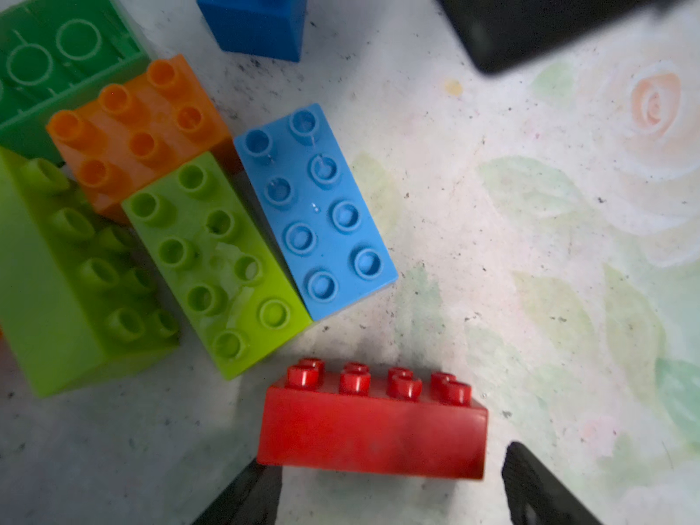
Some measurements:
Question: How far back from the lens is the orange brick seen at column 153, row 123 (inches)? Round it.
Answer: About 4 in.

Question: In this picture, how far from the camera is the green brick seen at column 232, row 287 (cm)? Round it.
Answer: Looks like 9 cm.

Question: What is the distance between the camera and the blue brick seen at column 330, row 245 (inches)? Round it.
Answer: Looks like 4 in.

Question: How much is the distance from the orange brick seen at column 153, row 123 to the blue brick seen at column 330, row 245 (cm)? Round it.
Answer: It comes to 6 cm.

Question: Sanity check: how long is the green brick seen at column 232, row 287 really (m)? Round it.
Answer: It's 0.06 m long.

